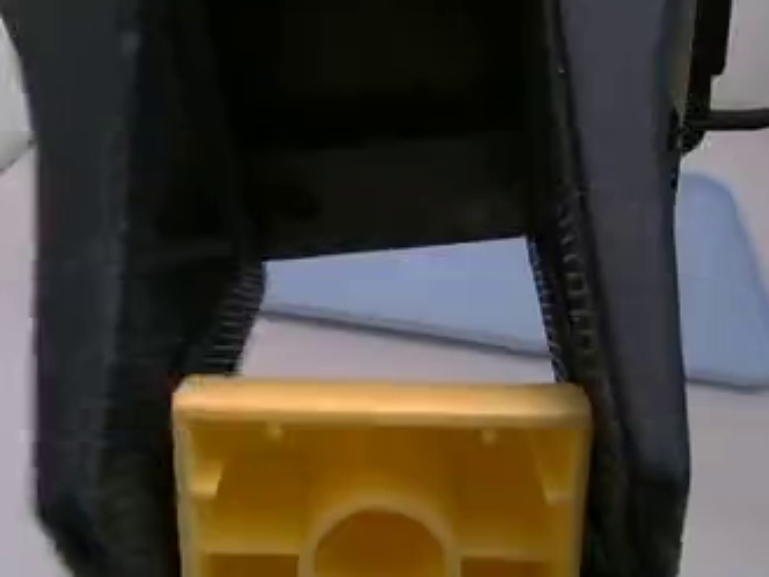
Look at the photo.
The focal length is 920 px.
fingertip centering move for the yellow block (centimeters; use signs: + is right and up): [0.0, 1.8]
